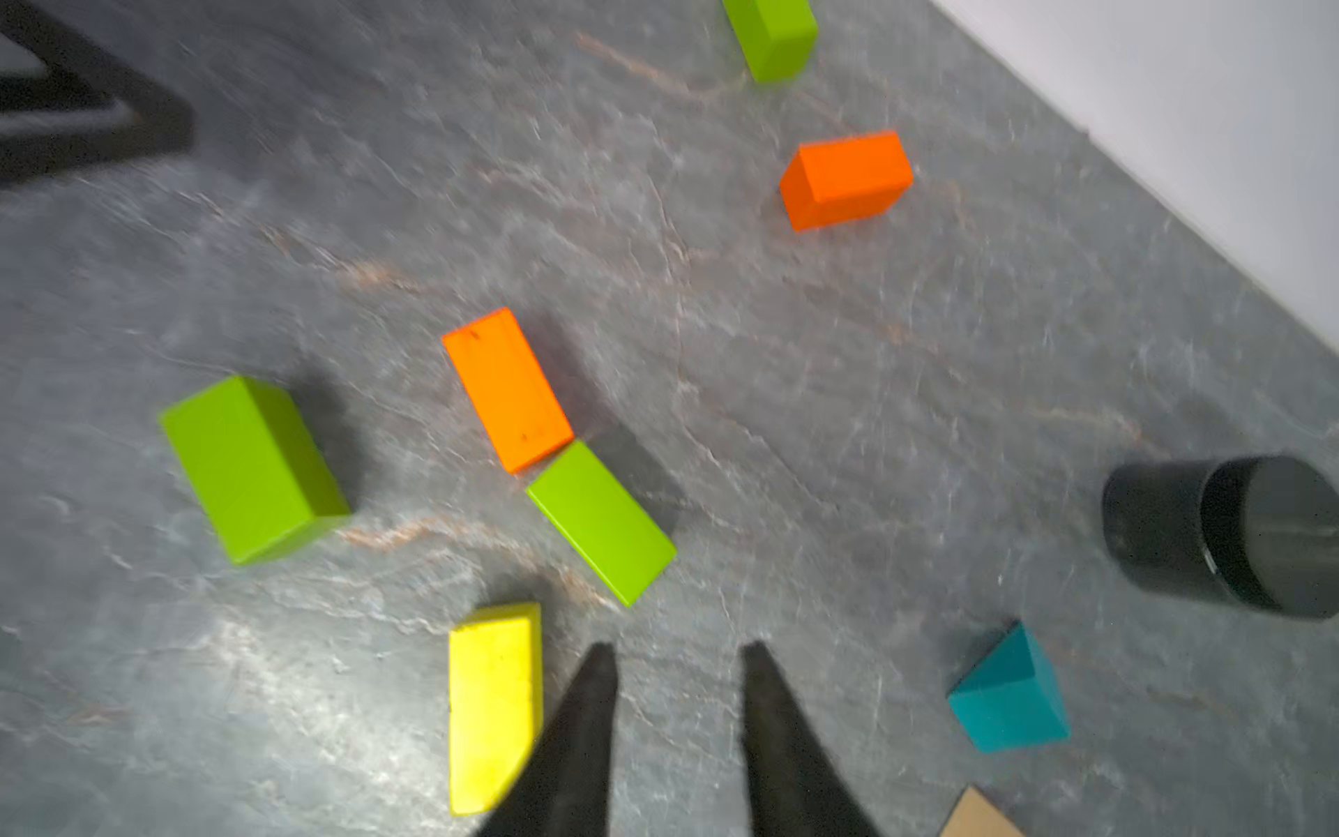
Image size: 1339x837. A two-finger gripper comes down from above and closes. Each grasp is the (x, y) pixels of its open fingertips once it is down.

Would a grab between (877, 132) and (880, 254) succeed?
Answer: Yes

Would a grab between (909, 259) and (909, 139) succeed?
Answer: No

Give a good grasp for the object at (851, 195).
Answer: [[847, 258], [852, 130]]

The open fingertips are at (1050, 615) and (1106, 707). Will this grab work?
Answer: No

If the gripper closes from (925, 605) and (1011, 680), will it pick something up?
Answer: No

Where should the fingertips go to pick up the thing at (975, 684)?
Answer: [[976, 627], [1044, 748]]

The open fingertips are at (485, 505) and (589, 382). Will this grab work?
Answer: Yes

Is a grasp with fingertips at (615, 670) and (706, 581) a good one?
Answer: No

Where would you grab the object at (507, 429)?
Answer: [[502, 504], [599, 429]]

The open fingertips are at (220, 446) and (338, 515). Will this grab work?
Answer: No

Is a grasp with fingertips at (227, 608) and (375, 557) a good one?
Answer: No

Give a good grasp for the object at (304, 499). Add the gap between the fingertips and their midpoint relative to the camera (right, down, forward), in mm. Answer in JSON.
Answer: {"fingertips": [[192, 506], [347, 430]], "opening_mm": 62, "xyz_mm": [-167, 23, 197]}

